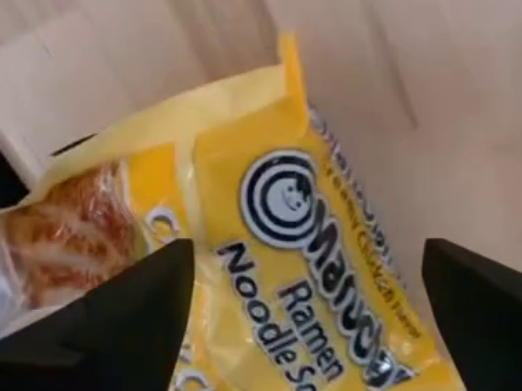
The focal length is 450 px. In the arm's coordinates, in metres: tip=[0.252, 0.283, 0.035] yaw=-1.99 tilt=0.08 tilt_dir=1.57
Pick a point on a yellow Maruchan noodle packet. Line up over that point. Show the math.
Yellow Maruchan noodle packet: pixel (295, 259)
Going straight down, the gripper lands at: (318, 252)
Offset right in the image ≈ -0.006 m
Offset up in the image ≈ -0.002 m
Image right, in the arm's axes = (cos(yaw), sin(yaw)) = (cos(-1.99), sin(-1.99)) = (-0.407, -0.913)
Image up, in the arm's axes = (-sin(yaw), cos(yaw)) = (0.913, -0.407)
Move = offset right × image right + offset up × image up = -0.006 × (-0.407, -0.913) + (-0.002) × (0.913, -0.407) = (0.001, 0.006) m
Goal = tip + move = (0.252, 0.283) + (0.001, 0.006) = (0.253, 0.289) m
Length of the move = √(0.001² + 0.006²) = 0.006 m
Lined up before moving (within 0.02 m)? 0.006 < 0.02, so yes
